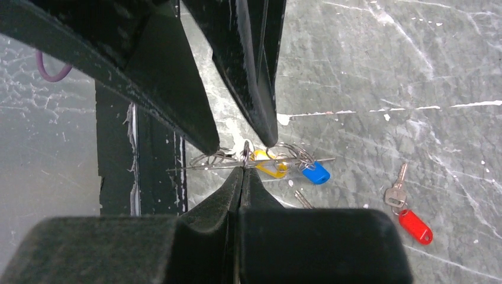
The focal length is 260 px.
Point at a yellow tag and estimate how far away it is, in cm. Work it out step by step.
Location: (266, 167)
Edges: (254, 155), (284, 175)
Span in the image = √((284 − 254)² + (175 − 155)²) = 36 px
Actual span ≈ 4.6 cm
Distance = focal length × actual span / span in the image = 260 × 4.6 / 36 = 33.2 cm
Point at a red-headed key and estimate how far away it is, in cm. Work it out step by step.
Location: (410, 221)
Edges: (400, 212), (431, 241)
Span in the image = √((431 − 400)² + (241 − 212)²) = 42 px
Actual span ≈ 5.0 cm
Distance = focal length × actual span / span in the image = 260 × 5.0 / 42 = 31.0 cm
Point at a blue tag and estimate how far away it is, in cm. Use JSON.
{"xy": [318, 174], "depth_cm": 31.0}
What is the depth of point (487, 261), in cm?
29.8
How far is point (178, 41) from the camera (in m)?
0.12
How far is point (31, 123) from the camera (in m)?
0.35
